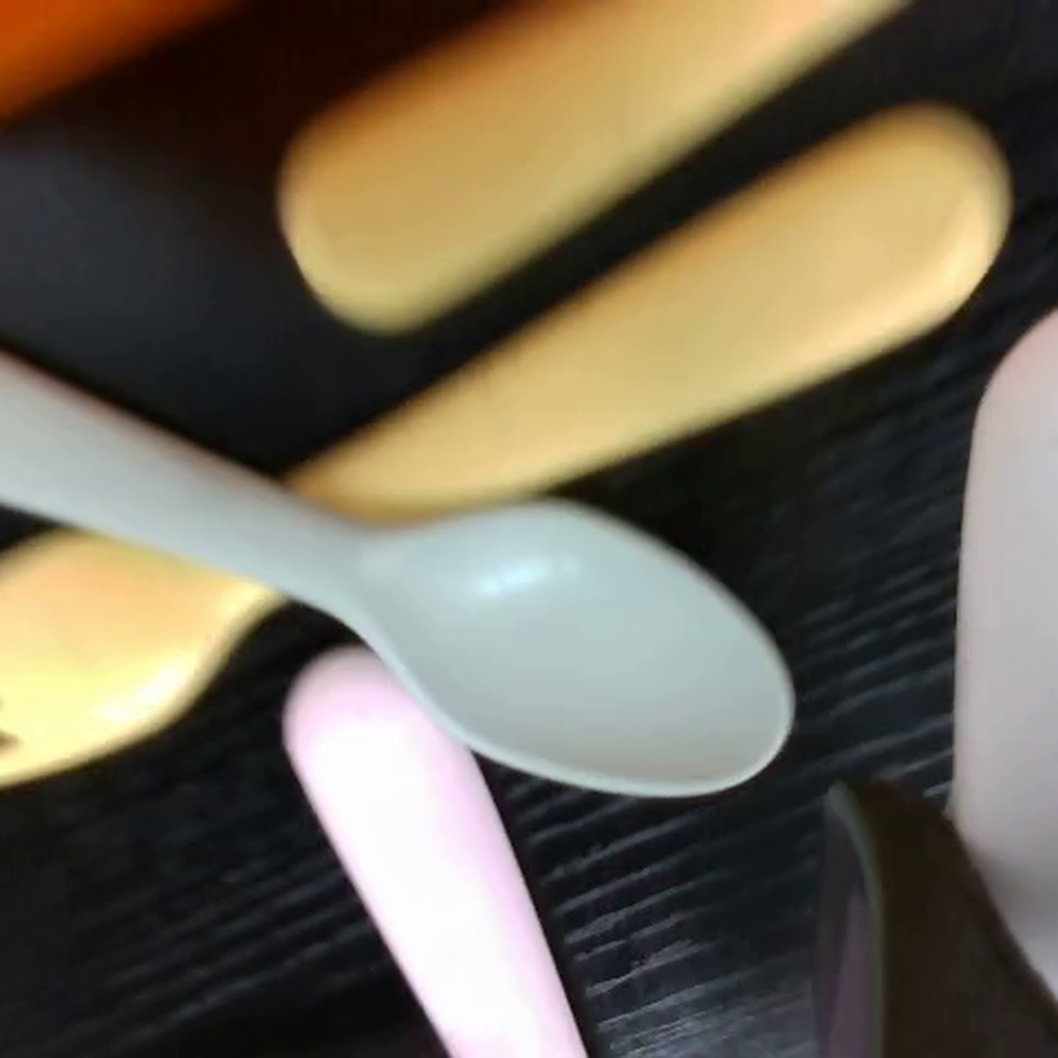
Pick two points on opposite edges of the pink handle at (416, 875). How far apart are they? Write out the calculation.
Actual size ≈ 2.1 cm
Endpoints: (365, 901), (503, 832)
Apparent size = sqrt((503 - 365)^2 + (901 - 832)^2) = 154 px
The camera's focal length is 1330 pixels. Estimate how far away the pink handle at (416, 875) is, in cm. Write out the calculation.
Depth = focal length * actual size / apparent size = 1330 * 2.1 / 154 = 18.1 cm
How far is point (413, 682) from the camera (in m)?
0.175
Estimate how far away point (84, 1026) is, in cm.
19.3
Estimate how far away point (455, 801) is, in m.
0.178
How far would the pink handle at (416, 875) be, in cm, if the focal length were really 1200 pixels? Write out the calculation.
Depth = focal length * actual size / apparent size = 1200 * 2.1 / 154 = 16.4 cm
